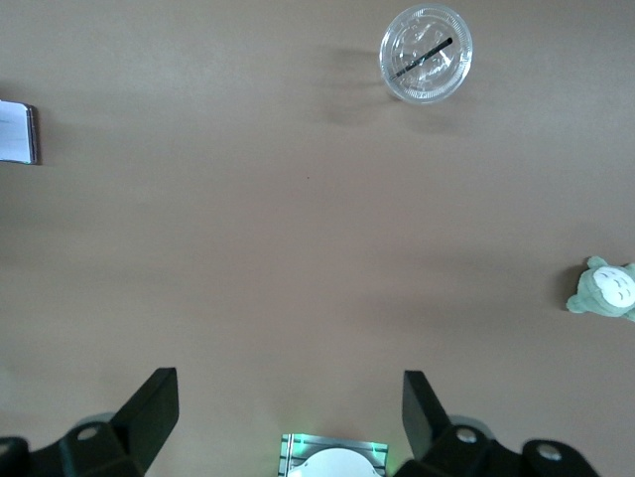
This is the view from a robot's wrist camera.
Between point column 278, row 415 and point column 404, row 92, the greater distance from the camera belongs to point column 278, row 415.
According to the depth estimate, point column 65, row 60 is 55.2 cm from the camera.
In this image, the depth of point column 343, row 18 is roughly 52.9 cm.
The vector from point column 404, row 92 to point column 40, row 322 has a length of 69.6 cm.
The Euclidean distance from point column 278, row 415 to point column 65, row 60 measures 66.5 cm.
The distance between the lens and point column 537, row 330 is 63.7 cm.
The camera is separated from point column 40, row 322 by 66.0 cm.
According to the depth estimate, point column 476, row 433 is 10.4 cm from the camera.
